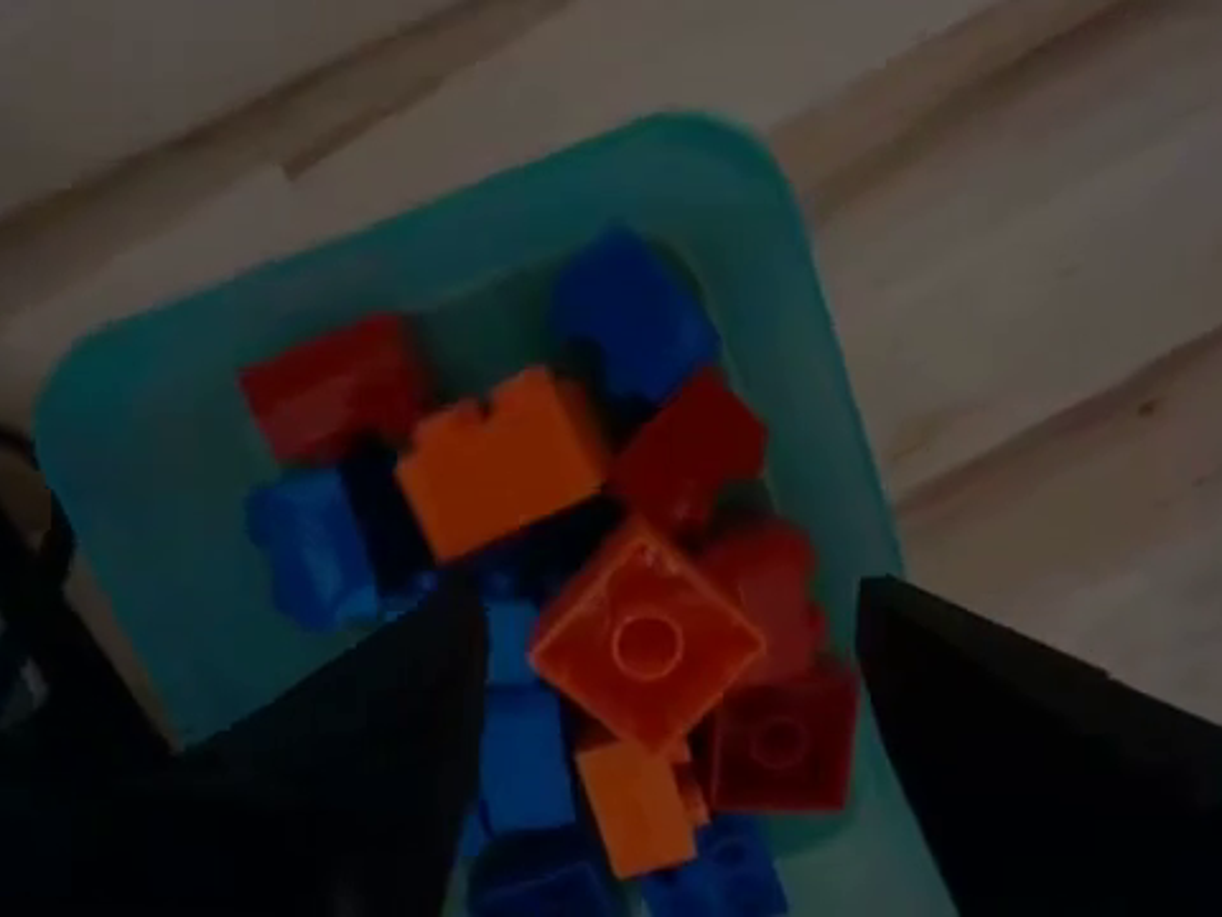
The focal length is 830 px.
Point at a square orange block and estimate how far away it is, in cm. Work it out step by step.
Position in the image: (647, 640)
Edges: (573, 580), (710, 706)
Size in the image = sqrt((710 - 573)^2 + (706 - 580)^2) = 186 px
Real size ≈ 3.4 cm
Distance from the camera = focal length * real size / size in the image = 830 * 3.4 / 186 = 15.2 cm
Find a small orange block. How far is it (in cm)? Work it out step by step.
Position in the image: (502, 467)
Edges: (473, 401), (530, 523)
Size in the image = sqrt((530 - 473)^2 + (523 - 401)^2) = 135 px
Real size ≈ 2.3 cm
Distance from the camera = focal length * real size / size in the image = 830 * 2.3 / 135 = 14.1 cm
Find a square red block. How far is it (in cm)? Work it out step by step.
Position in the image: (785, 724)
Edges: (709, 734), (854, 734)
Size in the image = 854 - 709 = 145 px
Real size ≈ 3.2 cm
Distance from the camera = focal length * real size / size in the image = 830 * 3.2 / 145 = 18.3 cm
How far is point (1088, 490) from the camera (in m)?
0.205
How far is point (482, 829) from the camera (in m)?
0.183
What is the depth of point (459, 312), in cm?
18.9
